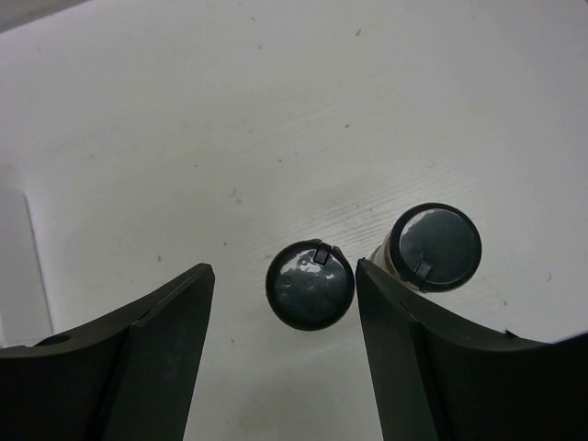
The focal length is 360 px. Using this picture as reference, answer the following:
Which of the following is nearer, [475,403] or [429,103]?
[475,403]

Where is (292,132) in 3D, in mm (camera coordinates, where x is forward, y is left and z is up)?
(298, 2, 75)

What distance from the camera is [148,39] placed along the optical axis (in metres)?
0.331

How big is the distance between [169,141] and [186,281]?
217 millimetres

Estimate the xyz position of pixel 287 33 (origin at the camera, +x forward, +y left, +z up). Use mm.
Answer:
(321, 8, 170)

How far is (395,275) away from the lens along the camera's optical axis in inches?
6.84

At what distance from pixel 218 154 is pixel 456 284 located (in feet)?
0.693

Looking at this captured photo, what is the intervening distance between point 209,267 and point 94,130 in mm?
240

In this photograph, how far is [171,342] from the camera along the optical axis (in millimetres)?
101

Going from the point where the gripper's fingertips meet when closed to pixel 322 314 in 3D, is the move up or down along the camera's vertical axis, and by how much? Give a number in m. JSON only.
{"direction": "down", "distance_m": 0.022}

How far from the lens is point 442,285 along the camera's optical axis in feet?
0.521

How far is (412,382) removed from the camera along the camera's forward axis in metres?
0.079

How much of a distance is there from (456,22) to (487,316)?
247 millimetres

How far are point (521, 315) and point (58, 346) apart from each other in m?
0.277

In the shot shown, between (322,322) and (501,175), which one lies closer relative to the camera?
(322,322)

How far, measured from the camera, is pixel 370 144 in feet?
0.952

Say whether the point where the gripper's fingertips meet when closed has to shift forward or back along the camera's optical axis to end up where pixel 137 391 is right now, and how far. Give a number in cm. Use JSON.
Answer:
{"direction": "back", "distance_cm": 6.9}

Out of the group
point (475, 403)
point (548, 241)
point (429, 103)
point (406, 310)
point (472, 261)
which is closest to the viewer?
point (475, 403)

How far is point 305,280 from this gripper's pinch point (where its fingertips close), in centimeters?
2.0

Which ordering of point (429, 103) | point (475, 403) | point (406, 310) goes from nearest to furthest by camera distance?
point (475, 403), point (406, 310), point (429, 103)

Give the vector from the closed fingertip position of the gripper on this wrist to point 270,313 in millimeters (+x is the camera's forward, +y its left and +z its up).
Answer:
(116, 13, -47)

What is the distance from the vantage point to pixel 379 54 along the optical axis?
30.9cm

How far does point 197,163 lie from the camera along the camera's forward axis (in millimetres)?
297

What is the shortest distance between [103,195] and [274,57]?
0.187m

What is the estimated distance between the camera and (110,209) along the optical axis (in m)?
0.294

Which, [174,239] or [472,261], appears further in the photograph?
[174,239]

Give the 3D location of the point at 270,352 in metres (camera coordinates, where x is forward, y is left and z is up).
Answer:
(0.259, 0.018, -0.092)
